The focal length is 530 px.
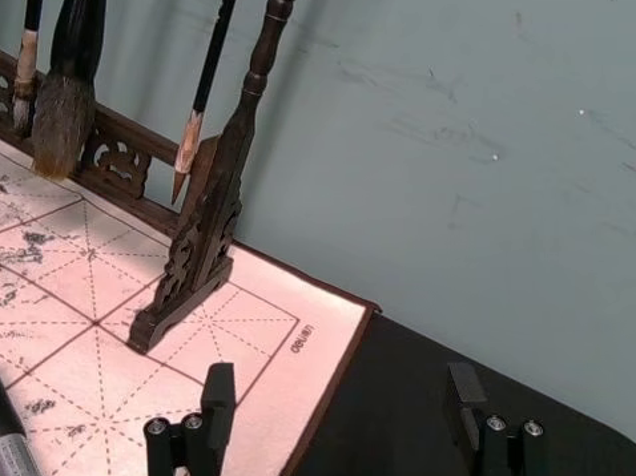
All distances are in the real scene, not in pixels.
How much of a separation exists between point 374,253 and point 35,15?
0.286 metres

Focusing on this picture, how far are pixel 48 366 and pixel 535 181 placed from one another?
0.331 meters

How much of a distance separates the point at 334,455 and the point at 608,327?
242 millimetres

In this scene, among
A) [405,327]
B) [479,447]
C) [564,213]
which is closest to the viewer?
[479,447]

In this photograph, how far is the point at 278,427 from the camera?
29.6 cm

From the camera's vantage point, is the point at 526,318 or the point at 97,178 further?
the point at 526,318

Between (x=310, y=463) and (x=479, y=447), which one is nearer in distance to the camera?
(x=479, y=447)

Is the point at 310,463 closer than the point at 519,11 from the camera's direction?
Yes

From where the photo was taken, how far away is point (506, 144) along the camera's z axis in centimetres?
36.9

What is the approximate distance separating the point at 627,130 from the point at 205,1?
0.314 metres

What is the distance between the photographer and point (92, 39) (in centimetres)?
28.2

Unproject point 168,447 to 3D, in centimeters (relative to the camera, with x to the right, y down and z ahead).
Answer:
(-3.7, 5.2, 13.2)

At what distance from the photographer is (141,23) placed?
1.336ft

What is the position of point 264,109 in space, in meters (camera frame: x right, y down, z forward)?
(-0.042, -0.101, 0.408)

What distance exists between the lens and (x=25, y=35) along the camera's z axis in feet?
0.987

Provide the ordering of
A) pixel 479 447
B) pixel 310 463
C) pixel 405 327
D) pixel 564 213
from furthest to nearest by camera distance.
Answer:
pixel 405 327 > pixel 564 213 > pixel 310 463 > pixel 479 447

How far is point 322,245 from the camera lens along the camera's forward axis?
0.436m

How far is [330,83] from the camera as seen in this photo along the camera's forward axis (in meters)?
0.387

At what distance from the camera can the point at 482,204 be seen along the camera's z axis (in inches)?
15.33

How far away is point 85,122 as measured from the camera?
1.010 feet

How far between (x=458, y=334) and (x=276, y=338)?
162mm

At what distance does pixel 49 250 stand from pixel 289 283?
6.80 inches

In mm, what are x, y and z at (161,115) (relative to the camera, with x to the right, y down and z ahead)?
(-130, -103, 431)
